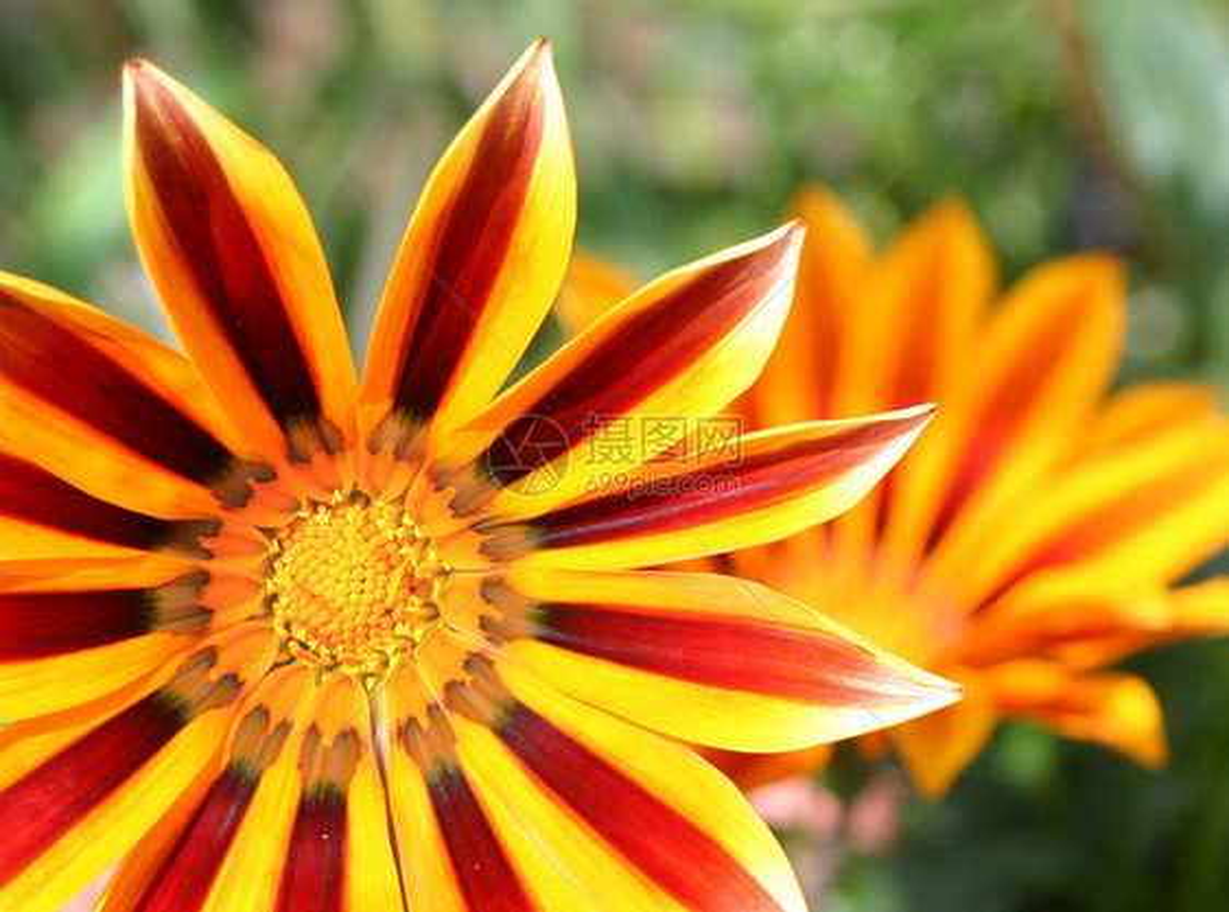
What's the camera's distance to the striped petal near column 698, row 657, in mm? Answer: 147
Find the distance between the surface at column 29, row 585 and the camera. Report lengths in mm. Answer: 146
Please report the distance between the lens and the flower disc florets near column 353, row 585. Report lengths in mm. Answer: 153
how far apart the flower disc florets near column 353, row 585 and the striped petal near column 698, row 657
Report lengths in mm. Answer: 25
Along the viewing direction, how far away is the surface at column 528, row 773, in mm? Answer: 151
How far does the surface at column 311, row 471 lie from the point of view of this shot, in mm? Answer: 155
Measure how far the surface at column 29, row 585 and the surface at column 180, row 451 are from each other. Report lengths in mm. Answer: 13
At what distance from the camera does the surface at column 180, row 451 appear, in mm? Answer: 148
